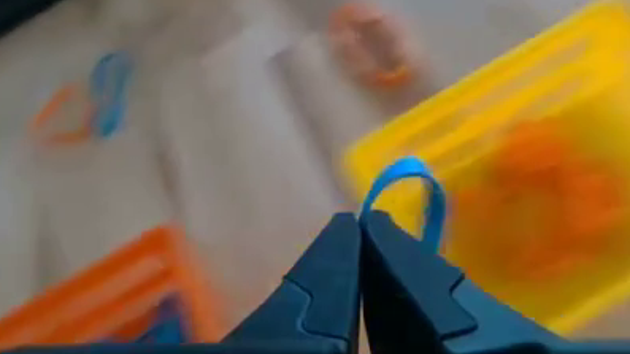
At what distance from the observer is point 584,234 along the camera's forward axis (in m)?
0.233

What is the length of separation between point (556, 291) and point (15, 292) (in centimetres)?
32.9

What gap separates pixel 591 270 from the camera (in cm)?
23.5

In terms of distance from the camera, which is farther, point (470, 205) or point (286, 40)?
point (286, 40)

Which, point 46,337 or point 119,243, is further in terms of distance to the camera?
point 119,243

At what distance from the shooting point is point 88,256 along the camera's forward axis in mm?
339

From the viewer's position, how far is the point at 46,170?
38.9 centimetres

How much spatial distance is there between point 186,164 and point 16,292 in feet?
0.462

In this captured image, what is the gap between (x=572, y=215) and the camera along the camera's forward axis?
0.770ft

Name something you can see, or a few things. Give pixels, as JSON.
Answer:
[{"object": "thin blue rubber band", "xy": [407, 192]}]

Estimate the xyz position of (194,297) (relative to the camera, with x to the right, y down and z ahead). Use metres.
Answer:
(-0.060, 0.059, 0.258)

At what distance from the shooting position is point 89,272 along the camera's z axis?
10.33 inches

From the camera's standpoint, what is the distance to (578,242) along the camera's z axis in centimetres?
23.7

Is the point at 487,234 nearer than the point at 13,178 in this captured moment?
Yes

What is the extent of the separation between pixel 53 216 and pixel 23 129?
0.104 meters

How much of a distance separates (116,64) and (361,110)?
22.3 cm

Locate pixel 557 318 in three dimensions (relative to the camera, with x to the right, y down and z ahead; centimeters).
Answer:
(8.7, 5.1, 18.7)

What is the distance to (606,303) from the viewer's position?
0.182 metres
